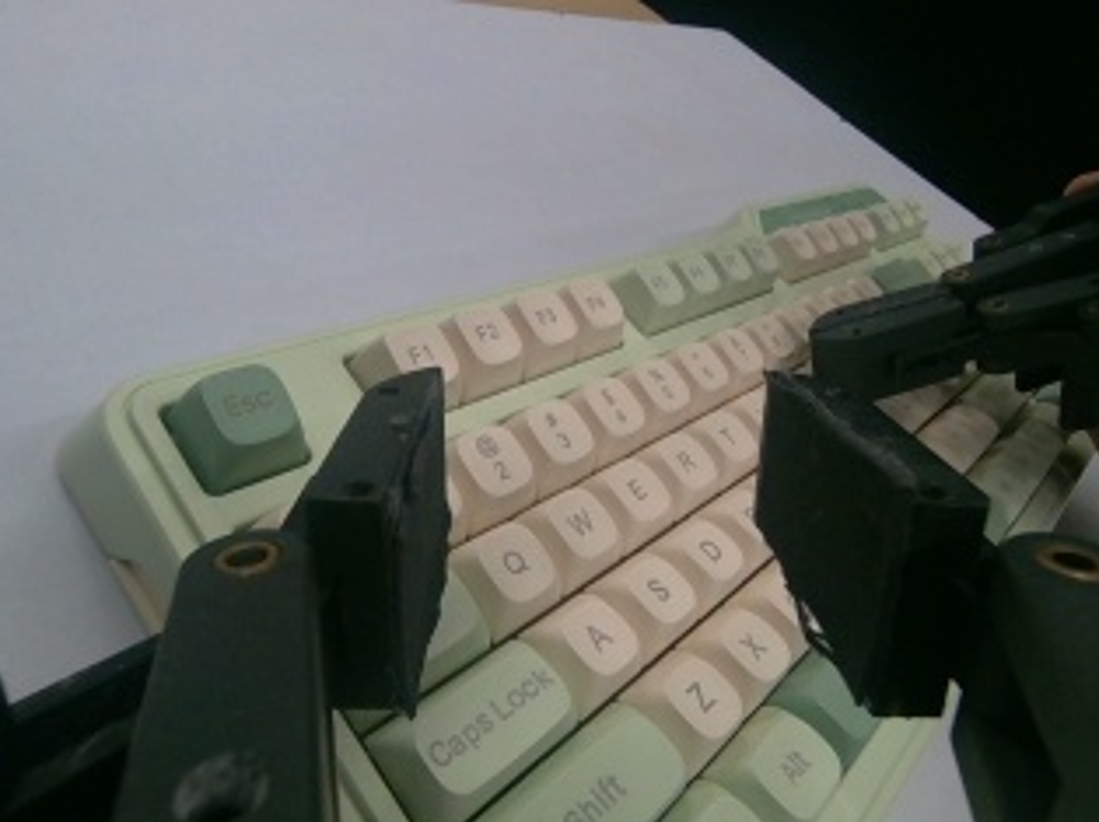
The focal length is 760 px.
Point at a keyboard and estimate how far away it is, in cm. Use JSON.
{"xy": [638, 711], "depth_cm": 12.8}
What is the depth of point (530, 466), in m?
0.15
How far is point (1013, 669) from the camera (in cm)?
6.8
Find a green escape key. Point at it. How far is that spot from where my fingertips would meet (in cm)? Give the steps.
Where the fingertips would meet: at (596, 433), depth ≈ 11.2 cm
Green escape key: at (232, 421), depth ≈ 12.5 cm
Forward = object depth − fingertip depth = 12.5 − 11.2 = 1.3 cm
Right of the fingertips ≈ -5.8 cm
Down from the fingertips ≈ -0.2 cm
Distance = √(forward² + right² + down²) = √(1.3² + (-5.8)² + (-0.2)²) = 5.9 cm
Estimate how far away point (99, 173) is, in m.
0.21
